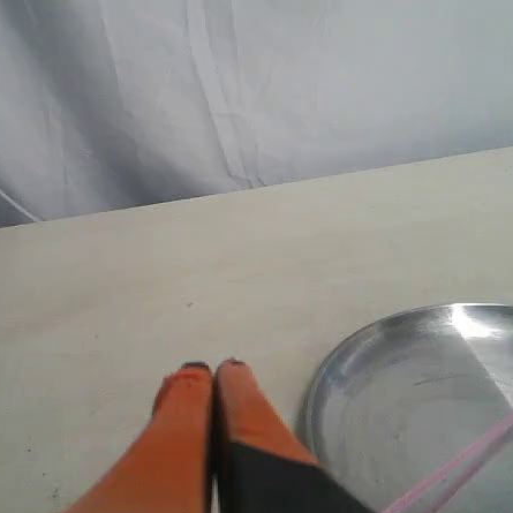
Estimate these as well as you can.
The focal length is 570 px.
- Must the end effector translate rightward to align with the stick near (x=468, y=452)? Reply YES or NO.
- YES.
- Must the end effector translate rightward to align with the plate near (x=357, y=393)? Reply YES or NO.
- YES.
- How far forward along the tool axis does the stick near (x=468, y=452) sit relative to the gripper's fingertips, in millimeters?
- I'd say 162 millimeters.
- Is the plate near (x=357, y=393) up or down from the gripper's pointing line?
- Move the gripper down.
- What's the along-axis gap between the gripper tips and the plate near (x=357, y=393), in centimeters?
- 20.8 centimeters or so.
